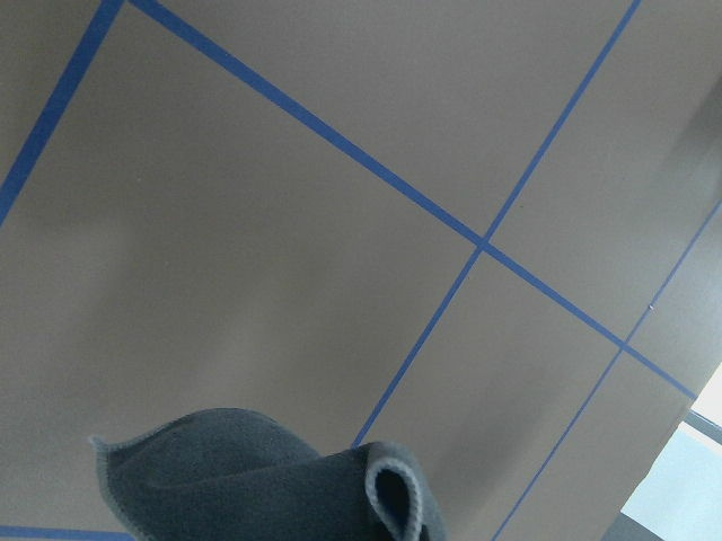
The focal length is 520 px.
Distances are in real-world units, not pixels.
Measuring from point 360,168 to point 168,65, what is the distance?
0.553 feet

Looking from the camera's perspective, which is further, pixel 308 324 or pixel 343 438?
pixel 343 438

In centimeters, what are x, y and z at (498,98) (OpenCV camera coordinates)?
(12.8, -16.4, 49.1)

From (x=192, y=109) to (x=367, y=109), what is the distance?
140mm

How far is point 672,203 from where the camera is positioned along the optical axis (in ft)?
2.367

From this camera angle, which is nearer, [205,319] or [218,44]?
[218,44]

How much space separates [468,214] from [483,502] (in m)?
0.471

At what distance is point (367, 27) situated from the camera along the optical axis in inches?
15.71

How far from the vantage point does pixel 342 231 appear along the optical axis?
18.11 inches

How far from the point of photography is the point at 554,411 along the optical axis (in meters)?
0.780

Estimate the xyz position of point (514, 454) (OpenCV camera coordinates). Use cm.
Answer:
(22.4, 26.5, 76.7)

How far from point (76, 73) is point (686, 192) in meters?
0.747

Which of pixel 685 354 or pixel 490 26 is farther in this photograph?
pixel 685 354

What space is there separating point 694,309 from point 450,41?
2.329 ft

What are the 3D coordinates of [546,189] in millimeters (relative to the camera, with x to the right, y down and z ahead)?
(203, -92, 576)

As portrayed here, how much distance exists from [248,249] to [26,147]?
0.536ft

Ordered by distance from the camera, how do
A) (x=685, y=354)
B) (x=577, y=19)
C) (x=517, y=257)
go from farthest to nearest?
1. (x=685, y=354)
2. (x=517, y=257)
3. (x=577, y=19)

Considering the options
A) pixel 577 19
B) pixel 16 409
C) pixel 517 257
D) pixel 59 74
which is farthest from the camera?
pixel 517 257

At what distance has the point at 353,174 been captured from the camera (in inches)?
17.44

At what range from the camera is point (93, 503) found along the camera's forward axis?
0.436 metres

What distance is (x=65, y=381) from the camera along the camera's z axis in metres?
0.385

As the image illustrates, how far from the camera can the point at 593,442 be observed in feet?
2.913

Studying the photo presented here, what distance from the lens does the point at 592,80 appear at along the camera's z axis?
1.793 ft
